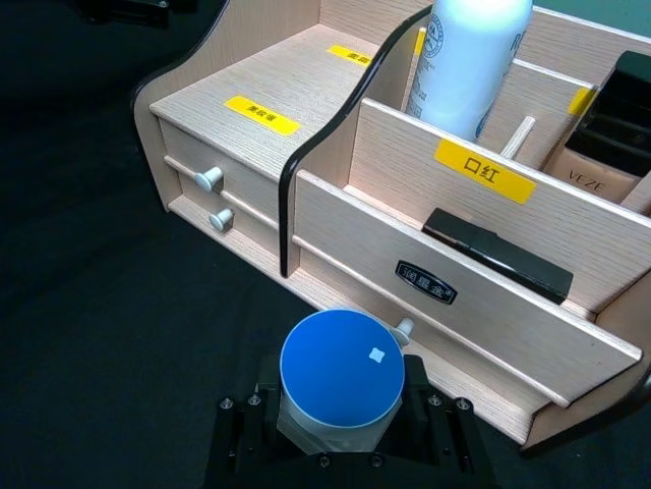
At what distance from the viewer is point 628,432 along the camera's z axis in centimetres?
21.2

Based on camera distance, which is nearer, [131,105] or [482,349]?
[482,349]

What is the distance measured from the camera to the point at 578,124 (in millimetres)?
187

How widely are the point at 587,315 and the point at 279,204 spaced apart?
0.557 feet

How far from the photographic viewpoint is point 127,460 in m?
0.190

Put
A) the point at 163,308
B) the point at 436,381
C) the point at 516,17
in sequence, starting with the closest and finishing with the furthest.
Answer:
the point at 516,17
the point at 436,381
the point at 163,308

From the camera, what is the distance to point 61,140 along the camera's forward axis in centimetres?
33.8

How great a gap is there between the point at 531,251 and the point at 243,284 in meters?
0.168

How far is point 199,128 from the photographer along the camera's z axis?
22.5cm

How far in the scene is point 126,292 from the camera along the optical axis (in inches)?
9.73

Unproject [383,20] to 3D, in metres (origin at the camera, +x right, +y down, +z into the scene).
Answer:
(0.045, -0.167, 0.296)

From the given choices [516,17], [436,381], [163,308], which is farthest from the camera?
[163,308]

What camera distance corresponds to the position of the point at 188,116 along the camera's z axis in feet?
0.760

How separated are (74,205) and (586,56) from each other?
0.352m

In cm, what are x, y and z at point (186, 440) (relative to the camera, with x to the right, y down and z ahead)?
(-6.8, 9.7, 19.7)

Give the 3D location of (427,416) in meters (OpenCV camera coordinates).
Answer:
(0.036, 0.059, 0.136)

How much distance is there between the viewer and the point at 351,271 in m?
0.216

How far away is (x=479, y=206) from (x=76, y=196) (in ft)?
0.920

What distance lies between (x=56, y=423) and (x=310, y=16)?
32.0 centimetres

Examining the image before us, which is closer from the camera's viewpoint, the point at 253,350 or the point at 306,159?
the point at 306,159

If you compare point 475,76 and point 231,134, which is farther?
point 231,134

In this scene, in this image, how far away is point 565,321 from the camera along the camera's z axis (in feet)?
0.497

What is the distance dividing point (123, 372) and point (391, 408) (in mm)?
145
